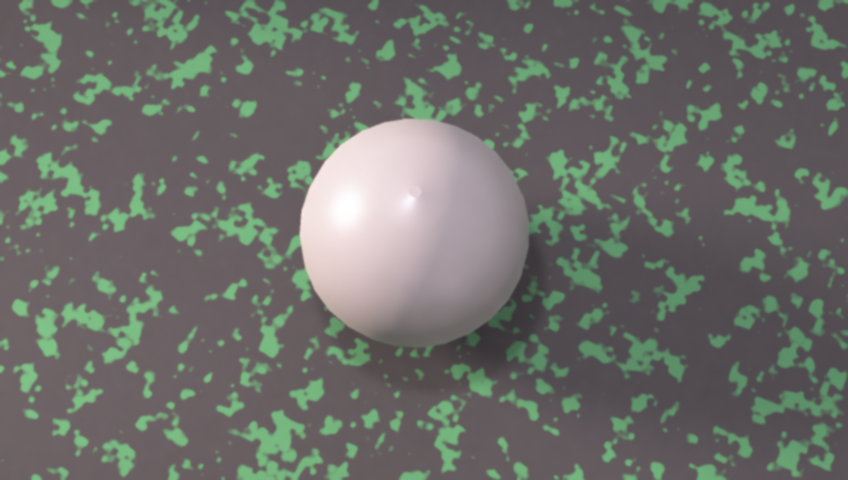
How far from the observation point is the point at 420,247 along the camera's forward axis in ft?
1.44

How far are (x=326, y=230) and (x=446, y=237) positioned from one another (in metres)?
0.04

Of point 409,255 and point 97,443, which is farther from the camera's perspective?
point 97,443

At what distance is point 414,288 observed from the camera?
0.44 meters

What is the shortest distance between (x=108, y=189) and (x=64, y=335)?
53 millimetres

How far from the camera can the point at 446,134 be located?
0.46 meters

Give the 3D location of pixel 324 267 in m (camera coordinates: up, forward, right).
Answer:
(-0.008, 0.453, -0.030)

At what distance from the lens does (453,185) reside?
443 millimetres

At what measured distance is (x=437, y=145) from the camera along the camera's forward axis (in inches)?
17.73

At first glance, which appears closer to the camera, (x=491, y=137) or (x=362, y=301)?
(x=362, y=301)

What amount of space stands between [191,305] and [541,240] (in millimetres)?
121

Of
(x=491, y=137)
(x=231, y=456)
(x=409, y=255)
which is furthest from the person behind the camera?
(x=491, y=137)

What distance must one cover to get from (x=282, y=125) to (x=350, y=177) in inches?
3.33

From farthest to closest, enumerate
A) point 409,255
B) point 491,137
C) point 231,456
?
point 491,137, point 231,456, point 409,255

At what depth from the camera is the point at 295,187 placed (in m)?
0.52

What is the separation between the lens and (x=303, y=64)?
0.53 m

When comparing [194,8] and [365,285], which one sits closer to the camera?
[365,285]

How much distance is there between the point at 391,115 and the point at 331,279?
9.5 centimetres

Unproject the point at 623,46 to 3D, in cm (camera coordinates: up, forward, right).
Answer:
(6.9, 53.7, 7.1)

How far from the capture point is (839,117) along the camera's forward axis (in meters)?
0.53

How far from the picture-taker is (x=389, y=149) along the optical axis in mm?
449

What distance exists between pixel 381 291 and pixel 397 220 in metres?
0.02

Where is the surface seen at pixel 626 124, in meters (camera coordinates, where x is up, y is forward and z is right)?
(0.041, 0.527, 0.071)
